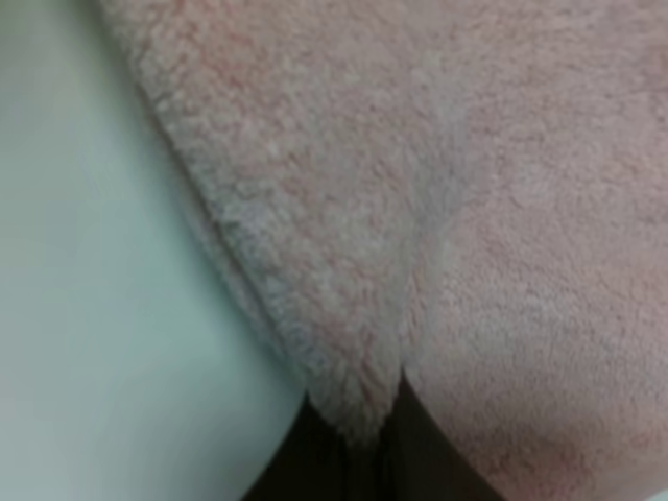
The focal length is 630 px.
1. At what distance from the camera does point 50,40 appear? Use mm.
128 mm.
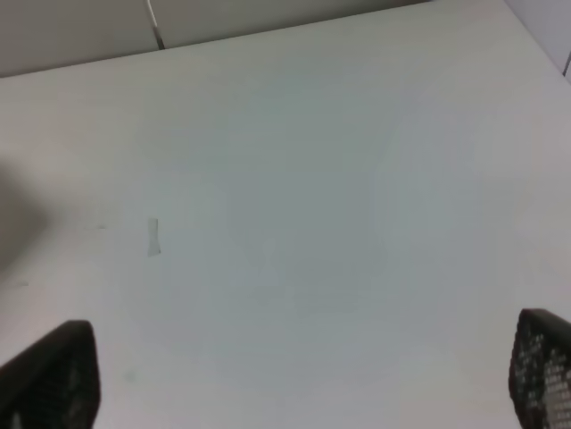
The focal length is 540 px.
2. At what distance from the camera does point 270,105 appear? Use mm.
568 mm.
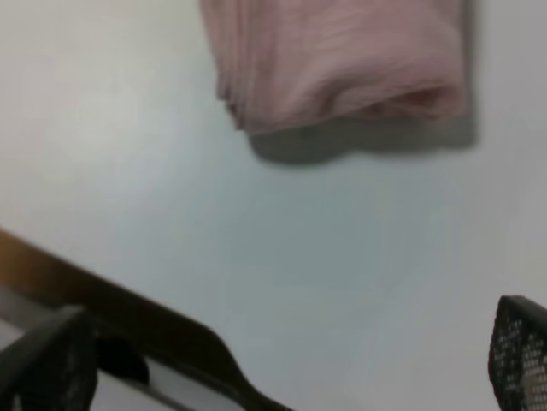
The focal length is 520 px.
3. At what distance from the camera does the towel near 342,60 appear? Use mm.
334 mm.
